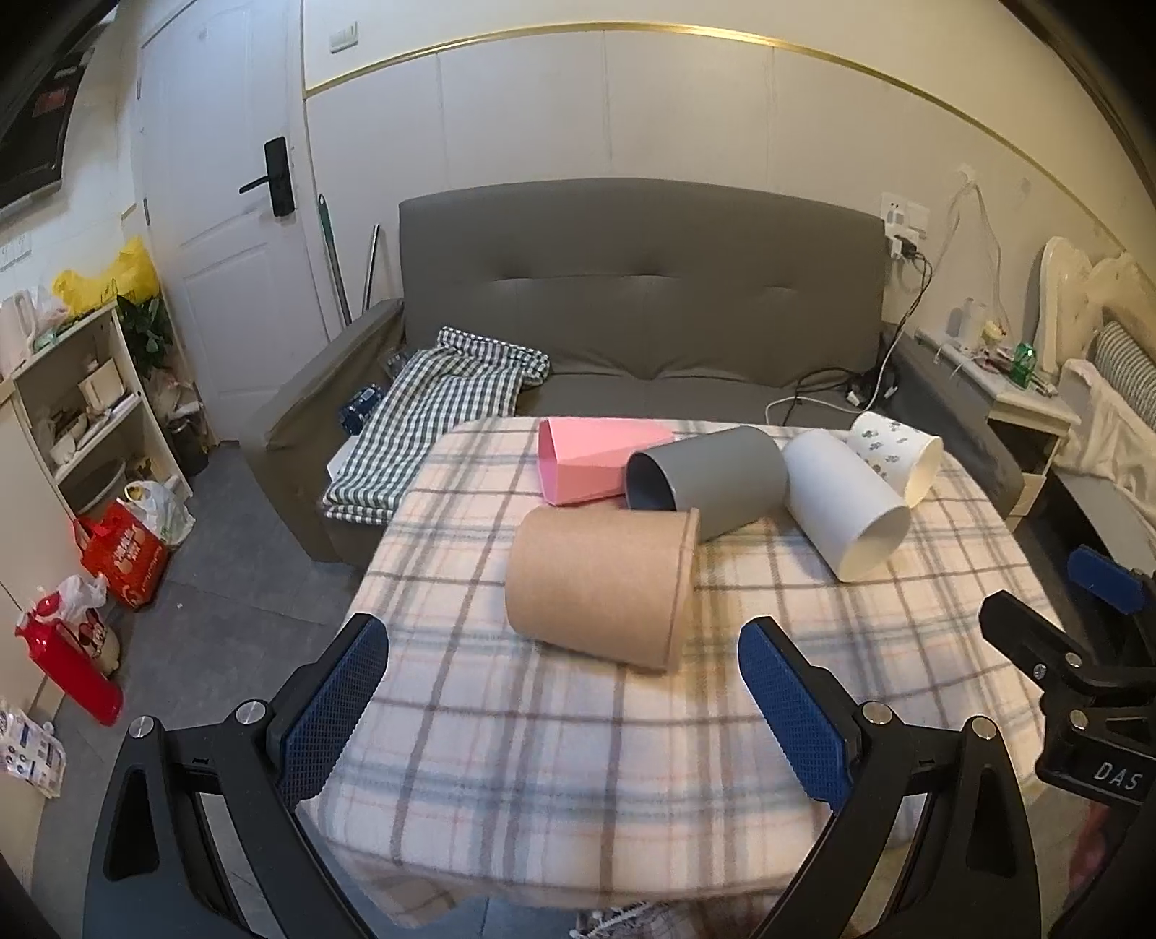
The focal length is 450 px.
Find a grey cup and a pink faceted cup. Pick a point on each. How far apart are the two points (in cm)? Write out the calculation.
Grey cup: pixel (712, 477), depth ≈ 26.5 cm
Pink faceted cup: pixel (597, 457), depth ≈ 30.3 cm
Offset in the image plane ≈ 7.1 cm
Depth offset = 30.3 - 26.5 = 3.8 cm
Distance = sqrt(offset in the image plane^2 + depth offset^2) = sqrt(7.1^2 + 3.8^2) = 8.1 cm
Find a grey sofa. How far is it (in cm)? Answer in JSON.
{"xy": [644, 290], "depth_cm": 86.7}
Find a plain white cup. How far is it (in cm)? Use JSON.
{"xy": [842, 503], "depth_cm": 24.7}
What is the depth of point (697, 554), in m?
0.30
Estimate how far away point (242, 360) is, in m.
1.24
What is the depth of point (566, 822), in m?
0.17
